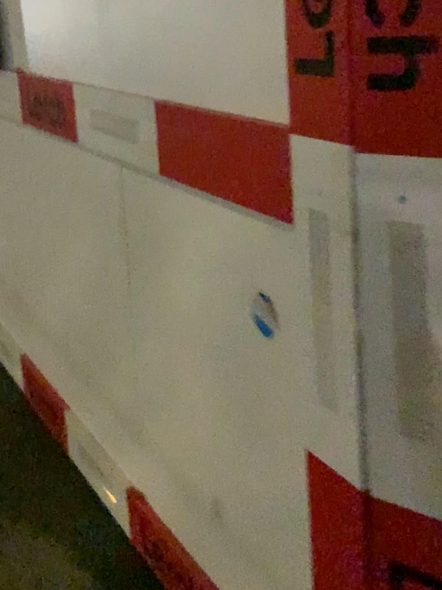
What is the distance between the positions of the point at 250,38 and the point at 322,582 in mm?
882

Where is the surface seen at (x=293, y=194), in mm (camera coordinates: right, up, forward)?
(105, 145, 1303)

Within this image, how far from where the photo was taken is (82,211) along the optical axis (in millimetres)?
2295

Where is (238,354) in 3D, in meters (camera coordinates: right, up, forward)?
(0.03, -0.11, 1.64)

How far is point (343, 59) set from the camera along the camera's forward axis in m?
1.14

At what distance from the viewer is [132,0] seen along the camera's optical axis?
176 cm

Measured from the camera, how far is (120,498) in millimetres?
2417

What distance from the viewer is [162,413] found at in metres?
2.06

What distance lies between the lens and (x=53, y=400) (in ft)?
9.62

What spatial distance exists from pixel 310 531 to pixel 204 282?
48cm

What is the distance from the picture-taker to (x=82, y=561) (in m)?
2.31

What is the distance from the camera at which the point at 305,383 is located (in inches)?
56.3

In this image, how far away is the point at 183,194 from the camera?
5.62 ft

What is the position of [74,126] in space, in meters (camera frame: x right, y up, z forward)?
(-0.36, 0.41, 2.17)
